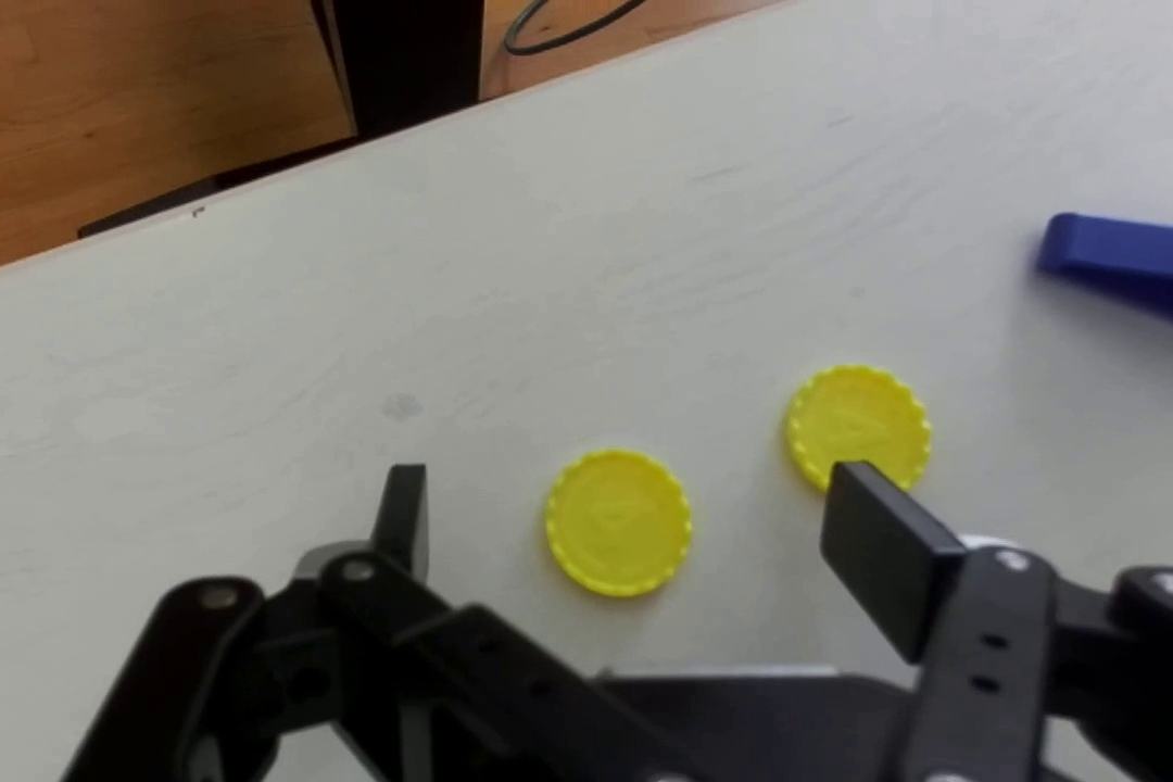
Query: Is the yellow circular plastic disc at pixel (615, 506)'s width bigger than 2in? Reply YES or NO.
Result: NO.
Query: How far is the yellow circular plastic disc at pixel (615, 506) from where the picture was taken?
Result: 7.0in.
